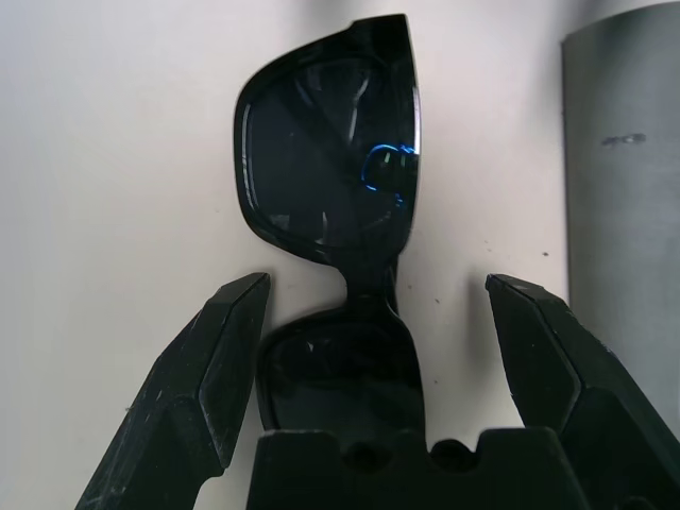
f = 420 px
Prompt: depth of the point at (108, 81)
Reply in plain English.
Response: Somewhere near 11.2 centimeters.

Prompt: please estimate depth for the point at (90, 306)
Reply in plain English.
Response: The point at (90, 306) sits about 12.3 centimeters away.

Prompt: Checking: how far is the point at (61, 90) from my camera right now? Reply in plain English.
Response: Its depth is about 11.1 centimeters.

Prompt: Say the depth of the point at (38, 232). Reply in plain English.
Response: 11.6 centimeters or so.

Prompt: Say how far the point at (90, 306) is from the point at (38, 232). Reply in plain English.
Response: The distance is about 2.5 centimeters.

